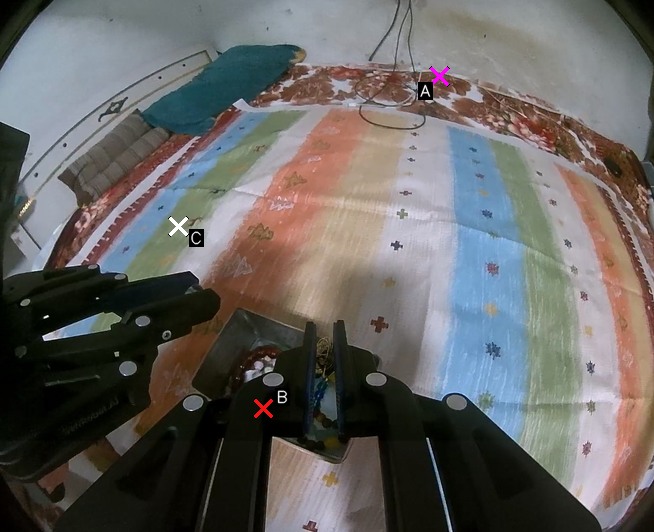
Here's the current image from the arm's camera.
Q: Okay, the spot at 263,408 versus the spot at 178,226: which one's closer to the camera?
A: The spot at 263,408.
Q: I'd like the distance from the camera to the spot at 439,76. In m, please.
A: Approximately 0.670 m.
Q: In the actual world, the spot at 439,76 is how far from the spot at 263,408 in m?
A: Approximately 1.031 m.
